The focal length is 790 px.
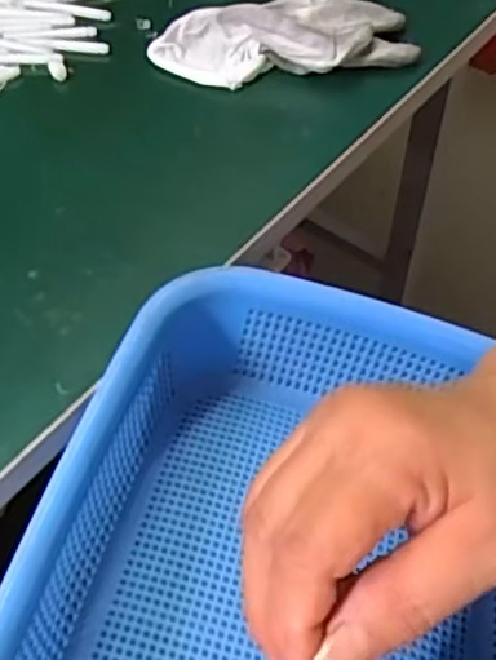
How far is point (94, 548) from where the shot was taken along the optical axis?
0.355 metres

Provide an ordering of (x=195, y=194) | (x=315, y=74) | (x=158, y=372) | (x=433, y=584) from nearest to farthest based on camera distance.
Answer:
(x=433, y=584) → (x=158, y=372) → (x=195, y=194) → (x=315, y=74)

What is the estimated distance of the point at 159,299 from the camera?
1.159 ft

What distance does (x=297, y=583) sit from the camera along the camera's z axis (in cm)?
23.8

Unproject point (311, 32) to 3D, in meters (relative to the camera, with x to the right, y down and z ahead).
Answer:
(0.037, -0.172, 0.439)

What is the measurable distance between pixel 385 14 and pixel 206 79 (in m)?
0.119

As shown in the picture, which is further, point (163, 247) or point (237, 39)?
point (237, 39)

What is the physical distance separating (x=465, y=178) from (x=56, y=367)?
109.5 centimetres

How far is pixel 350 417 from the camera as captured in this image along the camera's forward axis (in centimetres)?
25.4

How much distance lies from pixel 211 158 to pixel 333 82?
0.096m

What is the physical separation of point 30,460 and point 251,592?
0.379ft

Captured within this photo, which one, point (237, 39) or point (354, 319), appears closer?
point (354, 319)

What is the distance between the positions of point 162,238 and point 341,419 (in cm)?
17.3

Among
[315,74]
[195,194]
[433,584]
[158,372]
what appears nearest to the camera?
[433,584]

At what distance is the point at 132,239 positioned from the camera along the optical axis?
0.394m

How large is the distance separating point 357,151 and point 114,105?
14.9 centimetres

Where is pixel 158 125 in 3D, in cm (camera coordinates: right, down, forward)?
(-5.2, -11.9, 44.8)

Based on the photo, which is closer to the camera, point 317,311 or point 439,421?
point 439,421

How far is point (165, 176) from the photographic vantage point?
42.1 centimetres

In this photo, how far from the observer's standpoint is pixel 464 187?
1.313m

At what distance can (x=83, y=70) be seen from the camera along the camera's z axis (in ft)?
1.546

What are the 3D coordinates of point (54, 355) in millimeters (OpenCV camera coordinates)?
(-85, 11, 351)

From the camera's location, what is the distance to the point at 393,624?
9.54 inches
